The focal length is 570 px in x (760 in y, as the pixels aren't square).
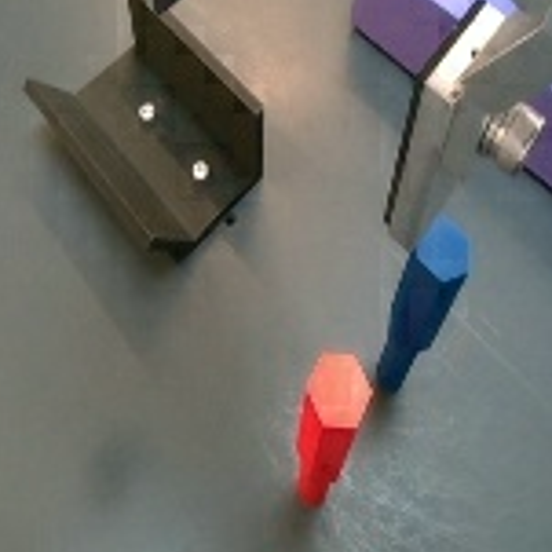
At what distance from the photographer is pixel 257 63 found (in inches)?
15.36

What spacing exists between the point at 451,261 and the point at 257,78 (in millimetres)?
206

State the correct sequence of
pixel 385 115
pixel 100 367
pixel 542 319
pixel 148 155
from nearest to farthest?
pixel 100 367
pixel 542 319
pixel 148 155
pixel 385 115

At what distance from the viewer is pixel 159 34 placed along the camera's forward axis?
34.8 centimetres

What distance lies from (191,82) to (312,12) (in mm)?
117

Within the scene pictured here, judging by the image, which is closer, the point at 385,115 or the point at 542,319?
the point at 542,319

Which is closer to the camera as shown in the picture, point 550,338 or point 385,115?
point 550,338

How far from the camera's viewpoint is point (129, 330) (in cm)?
31.5

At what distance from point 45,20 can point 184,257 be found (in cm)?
18.8

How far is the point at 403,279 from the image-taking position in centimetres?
24.2

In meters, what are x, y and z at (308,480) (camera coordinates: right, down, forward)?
(0.014, 0.066, 0.256)

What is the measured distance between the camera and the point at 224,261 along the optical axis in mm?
333

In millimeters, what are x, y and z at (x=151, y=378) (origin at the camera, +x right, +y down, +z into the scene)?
(-66, 40, 306)

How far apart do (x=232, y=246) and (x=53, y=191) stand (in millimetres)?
115

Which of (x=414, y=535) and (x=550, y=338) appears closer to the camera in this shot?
(x=414, y=535)

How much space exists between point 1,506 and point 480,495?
23.3cm

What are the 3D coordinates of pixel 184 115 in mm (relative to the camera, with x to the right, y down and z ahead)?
(-60, -79, 364)

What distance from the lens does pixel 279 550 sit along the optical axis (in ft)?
0.91

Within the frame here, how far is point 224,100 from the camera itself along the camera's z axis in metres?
0.33

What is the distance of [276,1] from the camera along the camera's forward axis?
414mm

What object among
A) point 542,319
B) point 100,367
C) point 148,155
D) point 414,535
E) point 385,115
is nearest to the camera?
point 414,535

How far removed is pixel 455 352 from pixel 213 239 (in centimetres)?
14.4

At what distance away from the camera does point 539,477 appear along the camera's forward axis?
29.6 centimetres
